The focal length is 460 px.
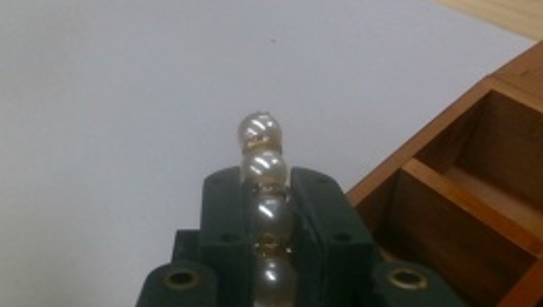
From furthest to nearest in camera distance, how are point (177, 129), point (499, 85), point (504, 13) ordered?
point (504, 13)
point (177, 129)
point (499, 85)

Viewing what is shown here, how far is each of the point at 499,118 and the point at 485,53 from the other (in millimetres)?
103

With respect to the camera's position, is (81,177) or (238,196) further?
(81,177)

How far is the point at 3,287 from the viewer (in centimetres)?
21.8

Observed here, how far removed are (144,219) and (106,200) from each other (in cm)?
2.8

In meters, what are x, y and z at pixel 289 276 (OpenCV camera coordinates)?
(0.003, 0.023, 0.086)

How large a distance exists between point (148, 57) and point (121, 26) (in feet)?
0.172

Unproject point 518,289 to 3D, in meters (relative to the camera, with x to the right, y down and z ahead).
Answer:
(0.080, 0.044, 0.155)

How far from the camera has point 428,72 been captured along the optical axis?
0.983ft

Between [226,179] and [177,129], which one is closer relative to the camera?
[226,179]

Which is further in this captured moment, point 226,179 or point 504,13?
point 504,13

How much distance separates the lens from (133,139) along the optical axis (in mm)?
279

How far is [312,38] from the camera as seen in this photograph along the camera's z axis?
33.1 cm

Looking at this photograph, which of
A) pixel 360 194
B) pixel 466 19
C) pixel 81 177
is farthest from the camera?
pixel 466 19

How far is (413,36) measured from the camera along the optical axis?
1.060 ft

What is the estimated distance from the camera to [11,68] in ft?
1.101

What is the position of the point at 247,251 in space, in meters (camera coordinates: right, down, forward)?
(-0.004, 0.016, 0.074)

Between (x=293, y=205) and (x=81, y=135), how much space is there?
0.231 metres

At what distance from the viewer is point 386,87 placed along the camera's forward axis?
293 mm

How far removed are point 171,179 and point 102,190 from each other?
1.61 inches

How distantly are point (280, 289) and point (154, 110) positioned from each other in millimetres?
231

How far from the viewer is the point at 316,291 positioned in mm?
77

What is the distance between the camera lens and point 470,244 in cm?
18.3
